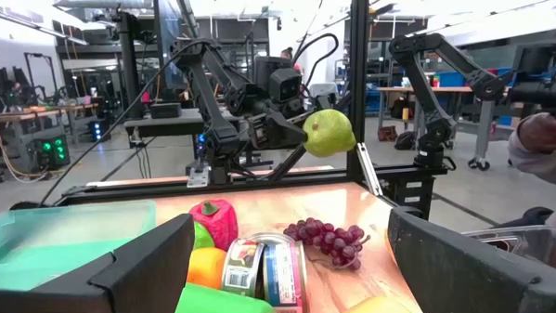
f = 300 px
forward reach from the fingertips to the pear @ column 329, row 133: 13.7 in
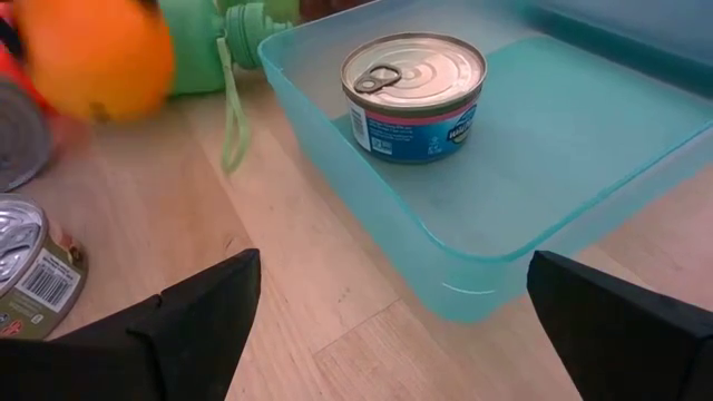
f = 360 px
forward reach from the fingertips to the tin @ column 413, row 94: 4.5 in
